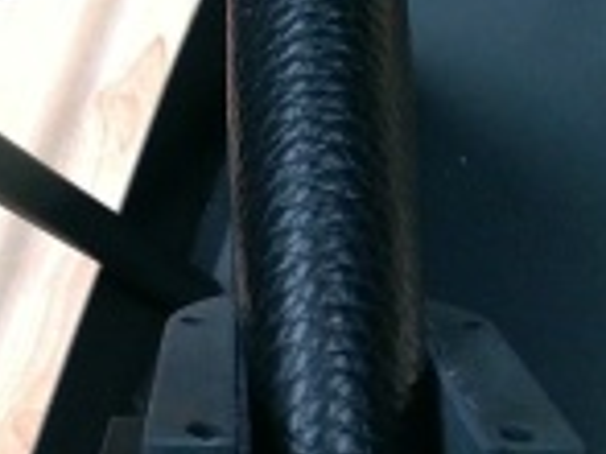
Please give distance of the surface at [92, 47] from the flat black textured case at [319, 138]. approximately 0.210 m
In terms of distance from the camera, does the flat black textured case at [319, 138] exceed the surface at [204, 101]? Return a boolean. false
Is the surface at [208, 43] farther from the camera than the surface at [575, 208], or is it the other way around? the surface at [208, 43]
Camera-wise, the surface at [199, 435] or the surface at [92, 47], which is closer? the surface at [199, 435]
